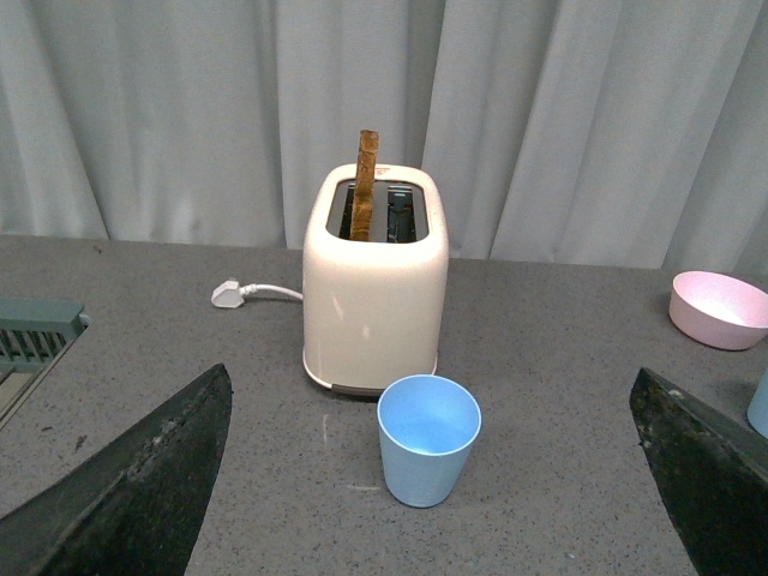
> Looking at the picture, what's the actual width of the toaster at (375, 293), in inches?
about 4.9 inches
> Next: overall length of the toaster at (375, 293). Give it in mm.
about 245 millimetres
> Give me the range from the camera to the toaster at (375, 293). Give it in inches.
about 15.7 inches
